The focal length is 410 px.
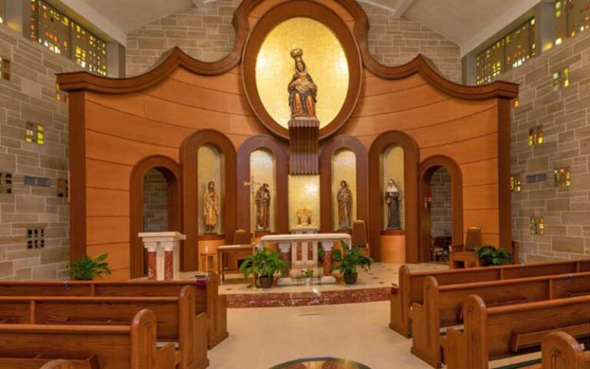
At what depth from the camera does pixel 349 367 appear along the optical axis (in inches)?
140

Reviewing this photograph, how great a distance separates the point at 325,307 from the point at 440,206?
25.2ft

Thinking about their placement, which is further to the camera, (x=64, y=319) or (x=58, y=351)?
(x=64, y=319)

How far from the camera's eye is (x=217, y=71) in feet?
31.9

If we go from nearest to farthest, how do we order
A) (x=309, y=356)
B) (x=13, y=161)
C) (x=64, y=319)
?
(x=64, y=319) → (x=309, y=356) → (x=13, y=161)

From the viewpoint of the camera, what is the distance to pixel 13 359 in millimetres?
2164

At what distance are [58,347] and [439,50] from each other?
37.7 ft

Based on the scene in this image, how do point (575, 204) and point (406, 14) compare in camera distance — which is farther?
point (406, 14)

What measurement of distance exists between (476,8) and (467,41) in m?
1.42

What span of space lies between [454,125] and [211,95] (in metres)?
5.59

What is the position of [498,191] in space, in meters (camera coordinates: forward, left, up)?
(8.18, -4.05, -0.14)

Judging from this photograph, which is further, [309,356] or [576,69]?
[576,69]

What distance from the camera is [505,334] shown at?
9.09 feet

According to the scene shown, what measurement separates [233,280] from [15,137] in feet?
15.0

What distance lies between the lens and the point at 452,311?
3.71m

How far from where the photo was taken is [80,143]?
23.9ft

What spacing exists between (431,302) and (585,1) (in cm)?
727

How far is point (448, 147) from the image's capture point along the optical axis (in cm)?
928

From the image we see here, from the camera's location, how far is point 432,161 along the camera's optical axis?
9539 mm

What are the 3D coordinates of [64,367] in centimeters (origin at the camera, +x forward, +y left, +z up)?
(161, 90, -71)

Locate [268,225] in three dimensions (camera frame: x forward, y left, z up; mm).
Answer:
(10094, 649, -1007)

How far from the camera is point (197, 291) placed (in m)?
4.30

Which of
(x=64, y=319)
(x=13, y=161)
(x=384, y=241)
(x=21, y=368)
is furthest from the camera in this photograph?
(x=384, y=241)
